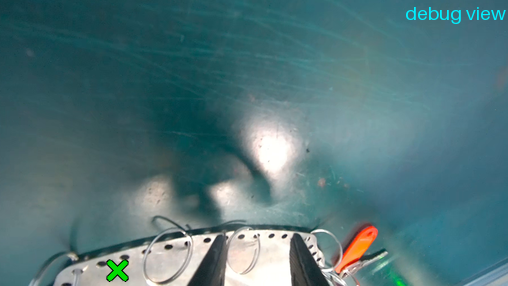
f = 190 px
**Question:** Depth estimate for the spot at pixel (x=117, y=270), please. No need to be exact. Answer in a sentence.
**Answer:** In camera coordinates, the spot at pixel (x=117, y=270) has a depth of 9cm.

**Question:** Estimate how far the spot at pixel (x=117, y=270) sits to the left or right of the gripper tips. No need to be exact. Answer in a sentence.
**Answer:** The side offset from the fingertips to the spot at pixel (x=117, y=270) works out to 7cm left.

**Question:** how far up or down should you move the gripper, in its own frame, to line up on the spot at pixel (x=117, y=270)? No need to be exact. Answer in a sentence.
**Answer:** Aligning the fingers with the spot at pixel (x=117, y=270), as seen in the wrist camera, takes a vertical move of 1cm down.

